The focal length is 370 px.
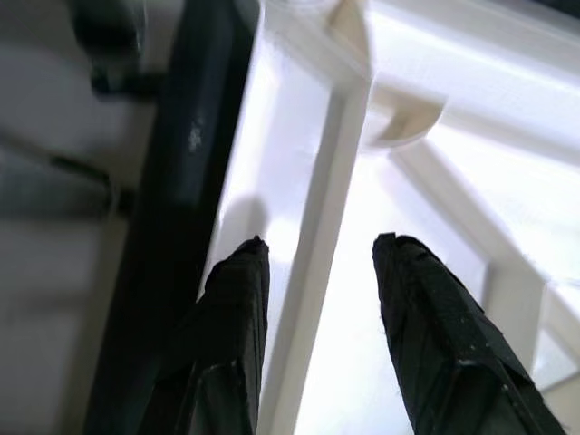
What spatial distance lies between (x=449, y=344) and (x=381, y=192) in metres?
0.130

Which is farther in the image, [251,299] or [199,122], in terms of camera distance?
[199,122]

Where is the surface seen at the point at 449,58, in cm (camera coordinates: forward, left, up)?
(19.3, -8.5, 8.3)

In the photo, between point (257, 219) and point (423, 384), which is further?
point (257, 219)

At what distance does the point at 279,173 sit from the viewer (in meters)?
0.175

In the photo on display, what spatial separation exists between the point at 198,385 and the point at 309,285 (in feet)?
0.384

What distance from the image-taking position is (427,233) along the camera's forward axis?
192mm

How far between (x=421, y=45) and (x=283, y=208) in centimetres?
11.3

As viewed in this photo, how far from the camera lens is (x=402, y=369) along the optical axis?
79mm

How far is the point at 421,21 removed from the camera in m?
0.188

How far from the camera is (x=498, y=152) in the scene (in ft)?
0.670

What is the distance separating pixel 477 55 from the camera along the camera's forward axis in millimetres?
196

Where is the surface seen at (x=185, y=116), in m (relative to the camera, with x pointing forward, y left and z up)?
(0.171, 0.048, 0.046)

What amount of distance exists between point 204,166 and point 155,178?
0.023m

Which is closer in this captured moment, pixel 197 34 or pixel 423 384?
pixel 423 384

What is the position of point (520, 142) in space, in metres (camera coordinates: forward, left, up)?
(0.207, -0.132, 0.041)

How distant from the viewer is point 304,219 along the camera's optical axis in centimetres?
17.6

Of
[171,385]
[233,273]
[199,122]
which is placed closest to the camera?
[171,385]

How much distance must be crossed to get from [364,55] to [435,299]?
0.444ft

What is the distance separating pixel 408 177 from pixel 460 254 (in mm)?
53

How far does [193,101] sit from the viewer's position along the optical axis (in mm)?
171

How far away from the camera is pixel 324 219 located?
17.5 cm

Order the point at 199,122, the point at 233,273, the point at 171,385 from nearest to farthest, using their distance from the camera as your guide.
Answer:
the point at 171,385, the point at 233,273, the point at 199,122
